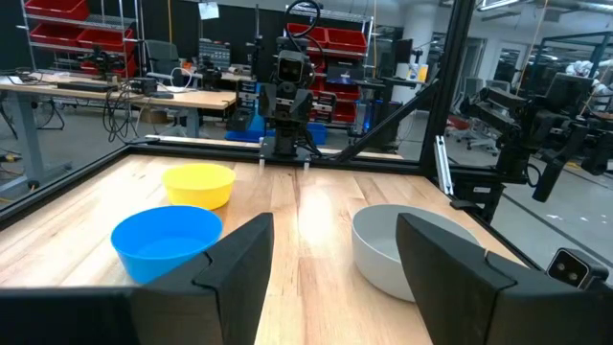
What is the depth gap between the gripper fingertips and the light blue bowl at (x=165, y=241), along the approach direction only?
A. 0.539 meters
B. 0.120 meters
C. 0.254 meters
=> C. 0.254 meters
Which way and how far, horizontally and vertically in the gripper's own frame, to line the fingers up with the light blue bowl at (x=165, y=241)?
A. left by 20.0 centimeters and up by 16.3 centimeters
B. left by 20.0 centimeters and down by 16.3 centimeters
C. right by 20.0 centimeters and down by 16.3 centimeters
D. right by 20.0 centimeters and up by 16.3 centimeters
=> B. left by 20.0 centimeters and down by 16.3 centimeters
